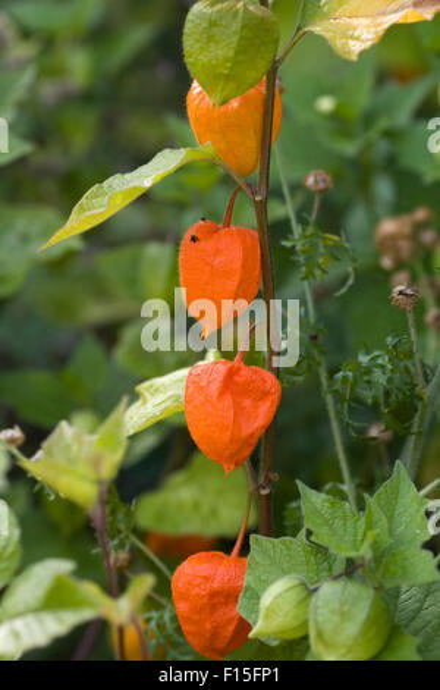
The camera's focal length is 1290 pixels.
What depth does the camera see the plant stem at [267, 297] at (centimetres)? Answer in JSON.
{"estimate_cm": 59.8}

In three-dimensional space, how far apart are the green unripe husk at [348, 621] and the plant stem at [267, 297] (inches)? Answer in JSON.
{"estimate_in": 6.1}

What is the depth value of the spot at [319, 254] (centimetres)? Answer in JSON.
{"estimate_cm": 66.5}

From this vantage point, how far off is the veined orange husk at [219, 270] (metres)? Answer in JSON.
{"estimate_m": 0.582}

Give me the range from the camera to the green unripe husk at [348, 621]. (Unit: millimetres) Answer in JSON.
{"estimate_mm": 528}

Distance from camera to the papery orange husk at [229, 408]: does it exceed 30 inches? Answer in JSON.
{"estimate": false}

